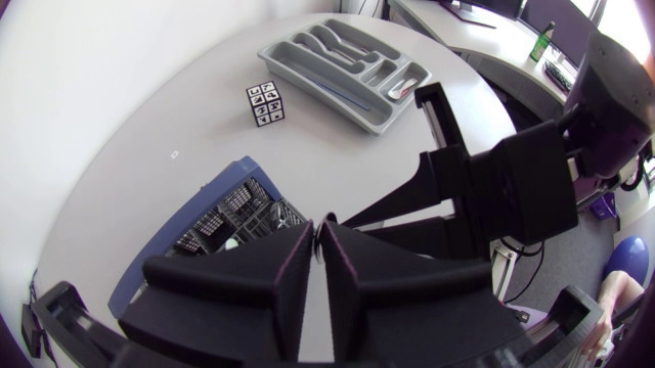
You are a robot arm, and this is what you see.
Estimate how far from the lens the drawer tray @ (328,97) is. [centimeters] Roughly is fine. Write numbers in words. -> forty-five centimetres
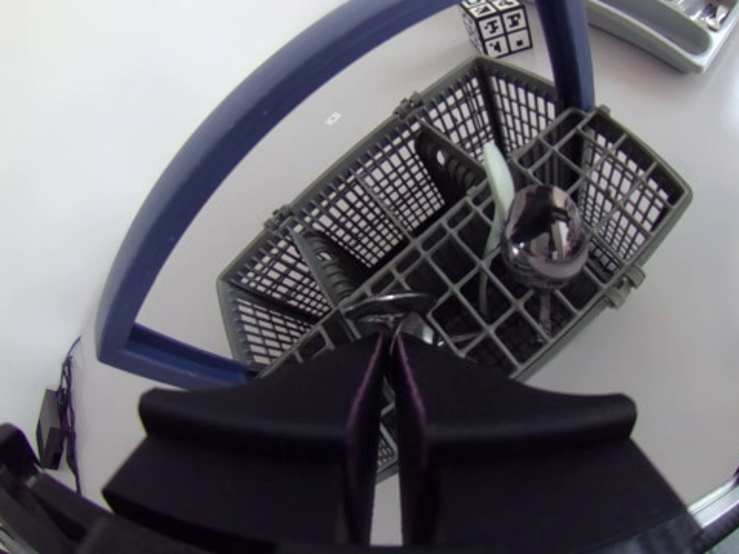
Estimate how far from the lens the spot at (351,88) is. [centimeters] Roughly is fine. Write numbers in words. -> forty centimetres
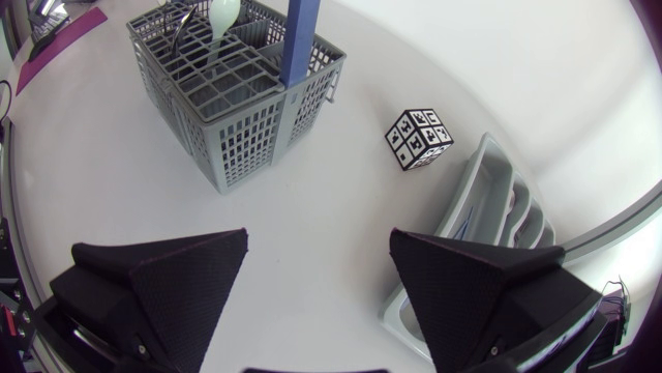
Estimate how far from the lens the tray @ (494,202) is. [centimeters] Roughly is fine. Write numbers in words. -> thirty centimetres
